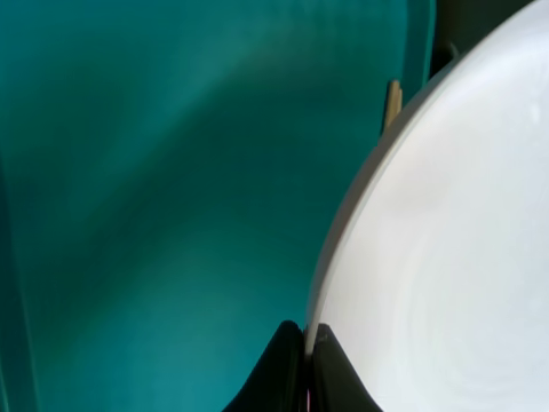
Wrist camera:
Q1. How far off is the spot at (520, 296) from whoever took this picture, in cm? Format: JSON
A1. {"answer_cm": 12.7}

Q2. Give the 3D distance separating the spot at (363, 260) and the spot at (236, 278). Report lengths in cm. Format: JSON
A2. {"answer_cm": 20.1}

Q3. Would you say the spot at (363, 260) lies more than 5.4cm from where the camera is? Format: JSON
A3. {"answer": true}

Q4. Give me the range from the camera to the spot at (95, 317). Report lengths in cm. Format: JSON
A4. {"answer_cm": 26.8}

